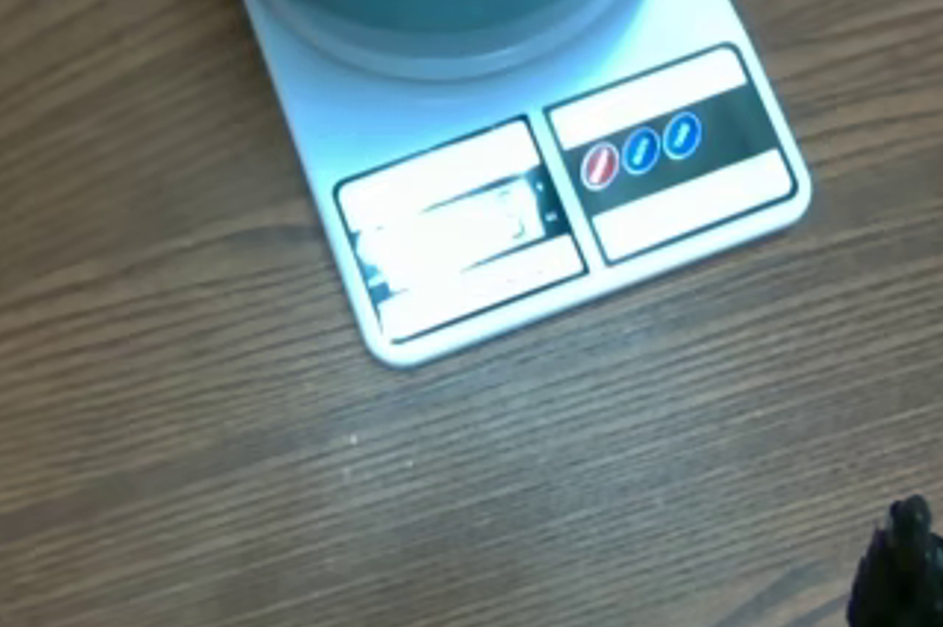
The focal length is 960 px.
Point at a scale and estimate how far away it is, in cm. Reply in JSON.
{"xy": [540, 166], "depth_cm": 30.7}
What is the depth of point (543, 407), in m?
0.306
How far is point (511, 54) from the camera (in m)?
0.302
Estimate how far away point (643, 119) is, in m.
0.310
